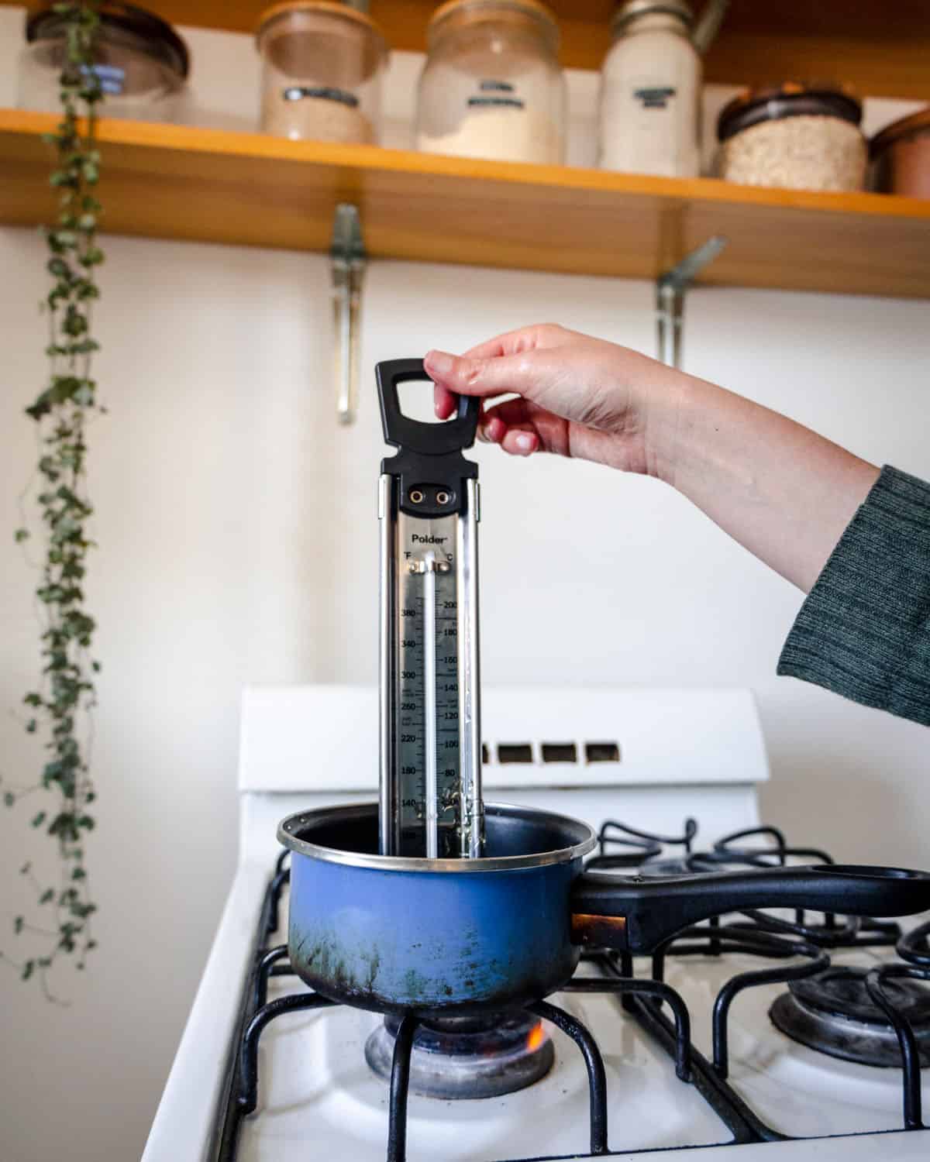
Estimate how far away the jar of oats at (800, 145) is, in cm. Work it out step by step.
Edge pixels: (716, 138), (865, 138)
True size: about 17.6 cm
Size in the image = 865 - 716 = 149 px
Focal length: about 970 px
Depth = focal length * true size / size in the image = 970 * 17.6 / 149 = 114.6 cm
